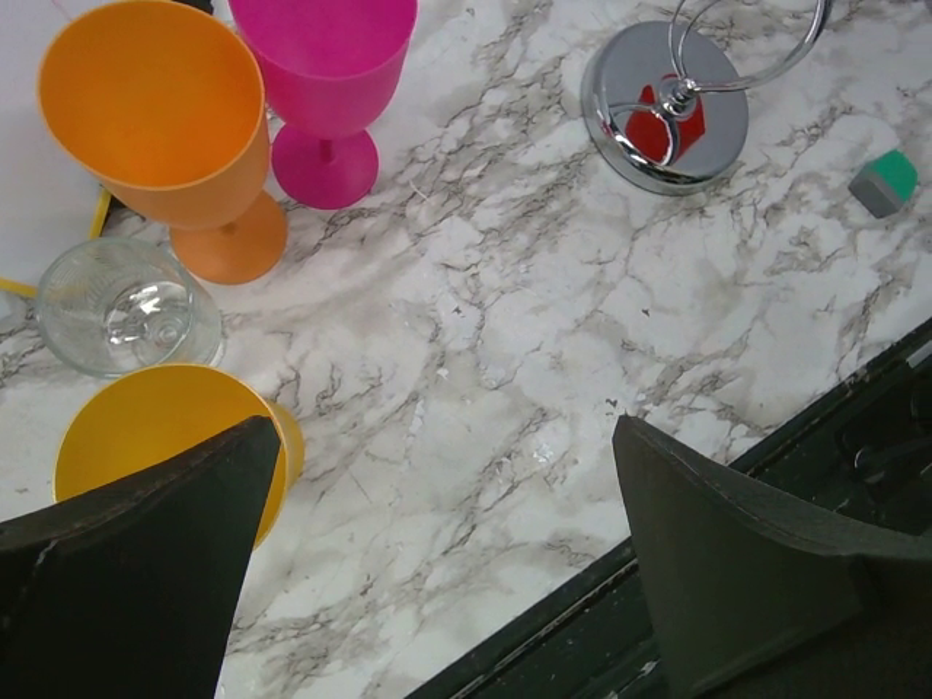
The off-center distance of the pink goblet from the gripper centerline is 2.9 inches left.
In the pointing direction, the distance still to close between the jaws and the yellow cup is 2.2 inches.
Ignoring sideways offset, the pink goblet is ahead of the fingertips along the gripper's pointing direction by 10.0 inches.
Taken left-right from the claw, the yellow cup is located 4.8 inches left.
